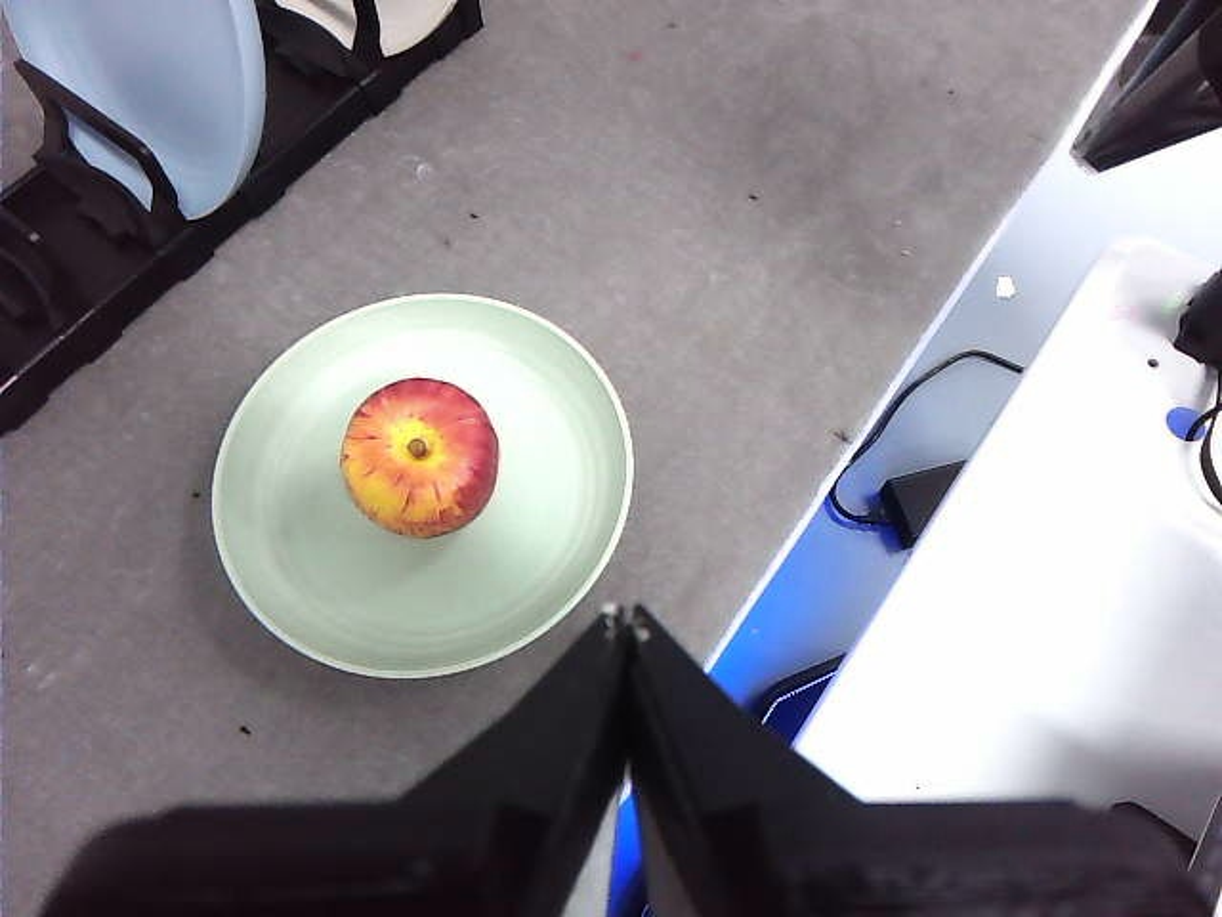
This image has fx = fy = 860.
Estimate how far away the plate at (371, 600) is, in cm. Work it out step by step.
True size ≈ 20.1 cm
Edges: (224, 565), (619, 407)
Apparent size = √((619 − 224)² + (565 − 407)²) = 425 px
Distance from the camera = focal length × true size / apparent size = 860 × 20.1 / 425 = 40.7 cm
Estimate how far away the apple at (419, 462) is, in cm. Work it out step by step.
True size ≈ 7.2 cm
Edges: (419, 379), (419, 537)
Apparent size = 537 − 379 = 158 px
Distance from the camera = focal length × true size / apparent size = 860 × 7.2 / 158 = 39.2 cm
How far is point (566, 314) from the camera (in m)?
0.490
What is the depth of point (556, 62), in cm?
56.7
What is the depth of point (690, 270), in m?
0.504
